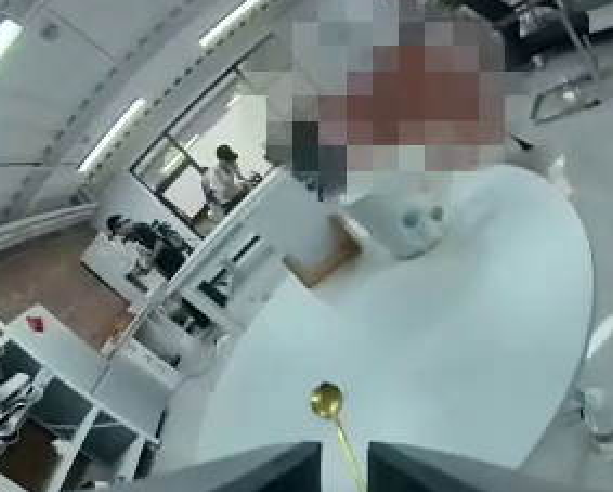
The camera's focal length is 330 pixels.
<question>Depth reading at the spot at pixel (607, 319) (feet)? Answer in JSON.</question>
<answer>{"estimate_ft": 2.2}</answer>
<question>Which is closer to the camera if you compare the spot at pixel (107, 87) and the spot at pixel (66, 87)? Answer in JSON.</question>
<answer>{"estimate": "spot at pixel (66, 87)"}</answer>
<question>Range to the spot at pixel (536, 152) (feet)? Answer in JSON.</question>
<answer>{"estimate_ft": 4.6}</answer>
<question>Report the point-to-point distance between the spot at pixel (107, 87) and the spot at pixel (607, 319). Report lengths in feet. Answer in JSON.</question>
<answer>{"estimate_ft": 13.6}</answer>
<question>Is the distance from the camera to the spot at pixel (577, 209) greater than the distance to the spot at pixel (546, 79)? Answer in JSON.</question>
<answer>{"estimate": false}</answer>
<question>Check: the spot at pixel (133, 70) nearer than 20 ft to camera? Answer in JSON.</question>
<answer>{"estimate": true}</answer>
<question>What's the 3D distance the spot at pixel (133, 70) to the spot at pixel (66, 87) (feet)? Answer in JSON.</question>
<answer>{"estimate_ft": 2.4}</answer>
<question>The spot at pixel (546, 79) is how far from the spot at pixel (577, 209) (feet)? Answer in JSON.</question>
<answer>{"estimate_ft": 5.0}</answer>
